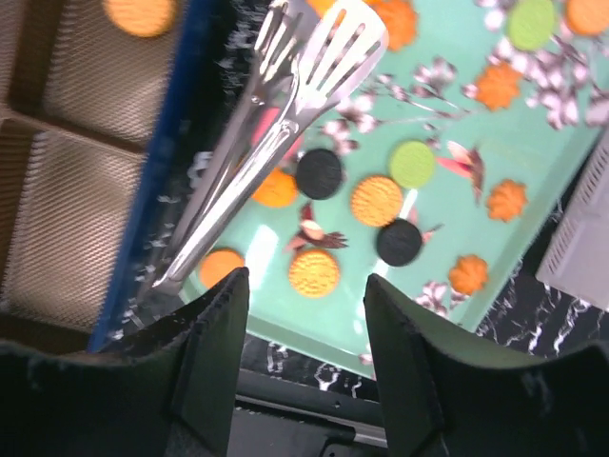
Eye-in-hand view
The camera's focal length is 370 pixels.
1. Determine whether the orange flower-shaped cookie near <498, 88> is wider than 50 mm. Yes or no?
no
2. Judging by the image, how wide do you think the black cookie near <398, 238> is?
I'd estimate 45 mm.
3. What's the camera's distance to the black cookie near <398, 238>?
Roughly 358 mm.
